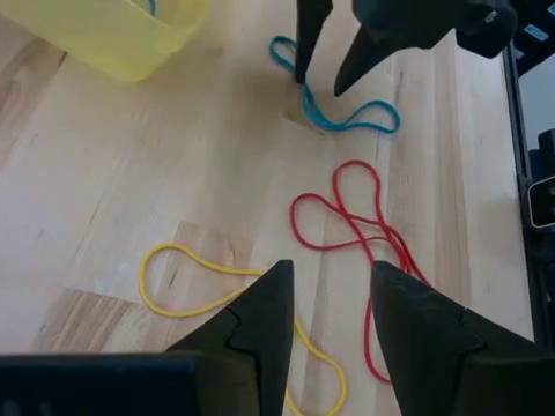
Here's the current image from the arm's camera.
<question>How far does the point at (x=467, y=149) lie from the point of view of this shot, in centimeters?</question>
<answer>around 32.1 cm</answer>
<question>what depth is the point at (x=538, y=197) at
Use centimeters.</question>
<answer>around 30.2 cm</answer>
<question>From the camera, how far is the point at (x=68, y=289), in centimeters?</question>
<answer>around 18.0 cm</answer>
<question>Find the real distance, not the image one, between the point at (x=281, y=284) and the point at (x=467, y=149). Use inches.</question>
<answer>around 11.7 in</answer>
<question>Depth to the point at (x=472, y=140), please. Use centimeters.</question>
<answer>around 32.8 cm</answer>
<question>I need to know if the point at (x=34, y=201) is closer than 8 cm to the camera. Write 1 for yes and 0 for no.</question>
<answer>0</answer>
